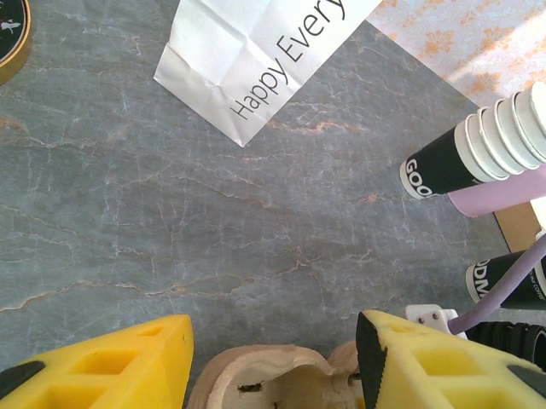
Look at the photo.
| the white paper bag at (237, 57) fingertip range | 0.233 m |
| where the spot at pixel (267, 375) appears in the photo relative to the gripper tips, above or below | below |
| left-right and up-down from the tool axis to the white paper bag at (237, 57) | 0.030 m left and 0.062 m up |
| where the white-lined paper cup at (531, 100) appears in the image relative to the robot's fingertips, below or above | above |
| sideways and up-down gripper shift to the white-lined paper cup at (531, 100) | 0.257 m right and 0.022 m up |
